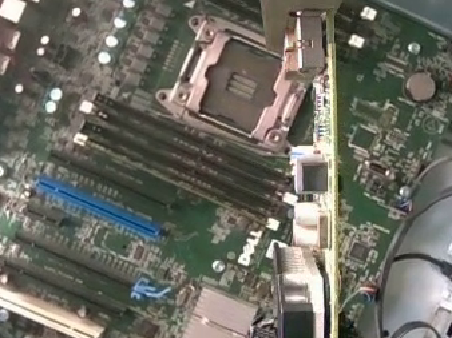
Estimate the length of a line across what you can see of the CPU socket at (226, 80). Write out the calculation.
Actual size ≈ 8.4 cm
Edge pixels: (185, 63), (297, 110)
Size in the image = √((297 − 185)² + (110 − 63)²) = 121 px
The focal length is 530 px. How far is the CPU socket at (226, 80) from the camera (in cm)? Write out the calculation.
Distance = focal length × actual size / size in the image = 530 × 8.4 / 121 = 36.8 cm
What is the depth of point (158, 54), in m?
0.36
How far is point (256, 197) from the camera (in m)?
0.36
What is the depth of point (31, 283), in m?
0.36
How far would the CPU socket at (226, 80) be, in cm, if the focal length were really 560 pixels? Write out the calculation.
Distance = focal length × actual size / size in the image = 560 × 8.4 / 121 = 38.9 cm
